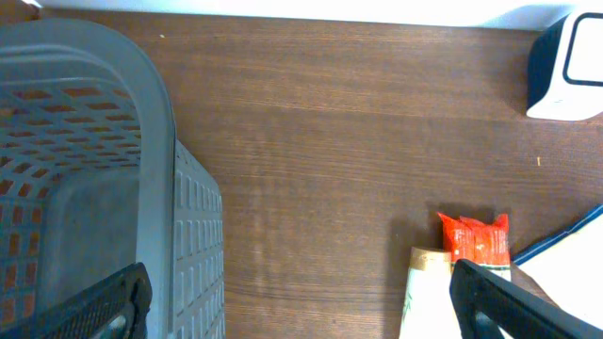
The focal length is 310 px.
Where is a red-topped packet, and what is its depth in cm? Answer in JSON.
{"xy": [476, 243], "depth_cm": 37.9}
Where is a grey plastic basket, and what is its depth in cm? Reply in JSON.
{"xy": [111, 199], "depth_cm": 43.1}
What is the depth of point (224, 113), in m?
0.46
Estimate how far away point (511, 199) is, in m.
0.43
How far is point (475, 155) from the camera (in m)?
0.44
